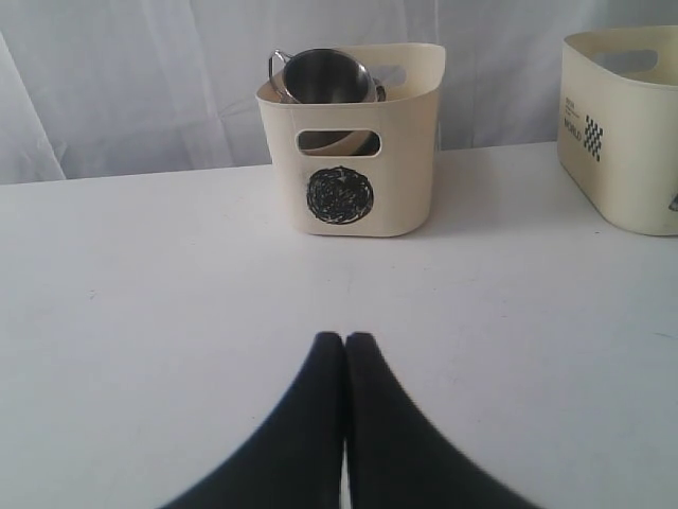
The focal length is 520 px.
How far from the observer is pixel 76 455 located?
0.327 m

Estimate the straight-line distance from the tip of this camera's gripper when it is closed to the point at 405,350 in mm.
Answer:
274

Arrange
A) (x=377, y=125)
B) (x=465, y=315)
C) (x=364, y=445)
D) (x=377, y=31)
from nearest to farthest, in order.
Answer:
(x=364, y=445) → (x=465, y=315) → (x=377, y=125) → (x=377, y=31)

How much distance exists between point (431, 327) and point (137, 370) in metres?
0.224

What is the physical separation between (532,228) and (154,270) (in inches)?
14.76

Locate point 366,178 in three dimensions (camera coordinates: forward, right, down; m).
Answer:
(0.484, 0.027, -0.049)

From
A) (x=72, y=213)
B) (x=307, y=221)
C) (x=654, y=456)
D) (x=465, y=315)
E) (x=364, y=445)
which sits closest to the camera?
(x=364, y=445)

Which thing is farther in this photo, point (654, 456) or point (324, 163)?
point (324, 163)

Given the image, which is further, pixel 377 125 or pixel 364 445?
pixel 377 125

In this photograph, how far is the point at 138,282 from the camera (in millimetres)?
498

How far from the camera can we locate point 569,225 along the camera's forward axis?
20.29 inches

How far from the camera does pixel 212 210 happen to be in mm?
621

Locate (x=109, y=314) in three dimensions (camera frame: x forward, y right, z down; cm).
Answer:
(45.6, -19.8, 7.2)

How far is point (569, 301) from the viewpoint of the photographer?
416mm

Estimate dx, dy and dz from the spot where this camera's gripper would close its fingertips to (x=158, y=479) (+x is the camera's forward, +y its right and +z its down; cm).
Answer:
(18.7, -10.6, 11.3)

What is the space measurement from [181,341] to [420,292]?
19.9 centimetres

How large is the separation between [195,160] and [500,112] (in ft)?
1.512

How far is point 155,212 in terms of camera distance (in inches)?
24.79

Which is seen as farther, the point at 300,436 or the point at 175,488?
the point at 175,488

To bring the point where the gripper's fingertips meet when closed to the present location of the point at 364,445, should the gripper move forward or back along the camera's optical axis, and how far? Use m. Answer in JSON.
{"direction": "back", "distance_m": 0.046}

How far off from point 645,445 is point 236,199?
48.1 centimetres

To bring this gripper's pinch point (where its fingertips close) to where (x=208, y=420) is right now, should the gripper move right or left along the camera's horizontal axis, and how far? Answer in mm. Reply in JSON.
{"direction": "left", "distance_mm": 86}

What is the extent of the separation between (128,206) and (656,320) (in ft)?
1.866

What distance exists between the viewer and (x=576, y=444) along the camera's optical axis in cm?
30.3

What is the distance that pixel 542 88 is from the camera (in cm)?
73.9

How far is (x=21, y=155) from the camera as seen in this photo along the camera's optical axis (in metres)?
0.804

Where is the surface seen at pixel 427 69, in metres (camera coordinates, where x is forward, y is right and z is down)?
(0.628, 0.108, -0.194)
